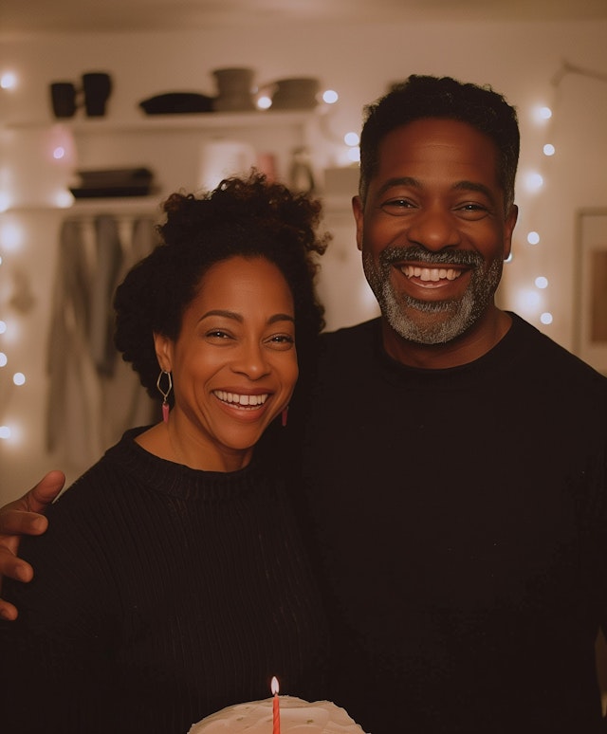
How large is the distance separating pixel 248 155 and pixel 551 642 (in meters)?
2.71

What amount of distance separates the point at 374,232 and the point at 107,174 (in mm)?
2449

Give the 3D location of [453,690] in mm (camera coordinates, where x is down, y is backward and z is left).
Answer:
(680, -1479, -316)

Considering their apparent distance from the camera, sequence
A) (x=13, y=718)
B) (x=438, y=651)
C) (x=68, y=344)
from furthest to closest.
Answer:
(x=68, y=344), (x=438, y=651), (x=13, y=718)

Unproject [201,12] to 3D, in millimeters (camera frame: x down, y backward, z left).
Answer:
(-1798, -3576, 517)

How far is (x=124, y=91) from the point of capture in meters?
3.90

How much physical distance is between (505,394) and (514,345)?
13cm

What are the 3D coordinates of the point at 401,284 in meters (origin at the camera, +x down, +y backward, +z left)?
(-0.19, -1.58, -0.22)

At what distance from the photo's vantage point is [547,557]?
4.93 ft

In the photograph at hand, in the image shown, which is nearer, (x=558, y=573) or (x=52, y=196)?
(x=558, y=573)

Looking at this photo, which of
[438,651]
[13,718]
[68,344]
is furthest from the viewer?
[68,344]

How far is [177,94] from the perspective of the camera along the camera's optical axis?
11.7 feet

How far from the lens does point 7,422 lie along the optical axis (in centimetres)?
407

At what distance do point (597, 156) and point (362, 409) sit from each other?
2.81m

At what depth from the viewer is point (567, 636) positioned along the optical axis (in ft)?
5.05

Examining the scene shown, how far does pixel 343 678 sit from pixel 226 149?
2.68 meters

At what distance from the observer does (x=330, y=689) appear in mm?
1604

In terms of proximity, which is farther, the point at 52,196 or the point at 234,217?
the point at 52,196

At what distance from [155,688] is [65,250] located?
2824mm

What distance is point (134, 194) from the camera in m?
3.66

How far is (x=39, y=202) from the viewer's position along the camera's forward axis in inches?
158

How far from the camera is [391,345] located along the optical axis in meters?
1.69

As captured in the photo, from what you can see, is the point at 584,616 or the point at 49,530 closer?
the point at 49,530
